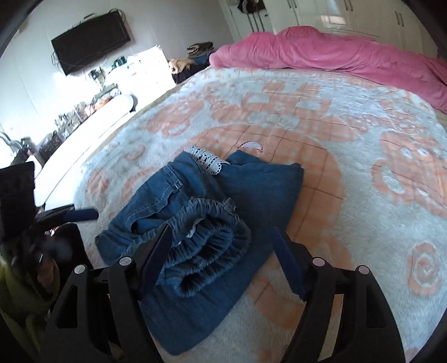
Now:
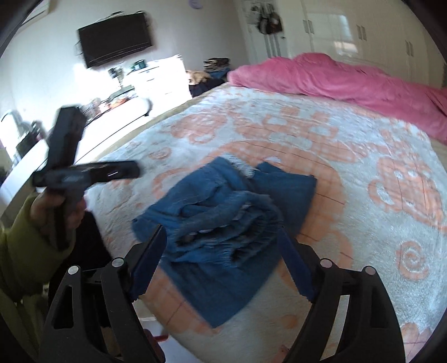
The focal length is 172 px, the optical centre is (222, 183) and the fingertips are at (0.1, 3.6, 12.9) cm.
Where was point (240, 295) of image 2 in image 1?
[201, 326]
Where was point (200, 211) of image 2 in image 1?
[153, 226]
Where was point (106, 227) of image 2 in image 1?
[87, 240]
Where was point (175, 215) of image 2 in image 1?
[129, 233]
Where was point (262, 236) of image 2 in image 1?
[226, 254]
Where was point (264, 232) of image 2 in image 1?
[229, 248]
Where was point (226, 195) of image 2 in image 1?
[181, 203]
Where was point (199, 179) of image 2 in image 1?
[157, 183]
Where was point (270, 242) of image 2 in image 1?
[235, 264]
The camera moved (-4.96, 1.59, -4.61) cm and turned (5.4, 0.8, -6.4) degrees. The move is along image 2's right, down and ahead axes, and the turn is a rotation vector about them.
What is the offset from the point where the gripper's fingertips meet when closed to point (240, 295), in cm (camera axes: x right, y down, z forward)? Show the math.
Match in image 1: (201, 326)
Lens distortion: too large to triangulate
Estimated depth ≈ 14.2 cm
Right of the camera ≈ 1.9 cm
Down from the camera ≈ 11.1 cm
From the fingertips = (right, down, depth) - fingertips = (1.9, 11.1, 14.2) - (0.1, 3.6, 12.9) = (1.8, 7.5, 1.3) cm
Between the fingers? no
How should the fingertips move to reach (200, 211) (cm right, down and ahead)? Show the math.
Match in image 1: (153, 226)
Lens distortion: too large to triangulate
Estimated depth ≈ 19.6 cm
Right of the camera = (x - centre x) · depth / focal length = (200 - 222) · 19.6 / 172 = -2.5 cm
Down from the camera = (y - centre y) · depth / focal length = (211 - 183) · 19.6 / 172 = 3.2 cm
From the fingertips = (right, down, depth) - fingertips = (-2.5, 3.2, 19.6) - (0.1, 3.6, 12.9) = (-2.6, -0.4, 6.7) cm
Between the fingers? no
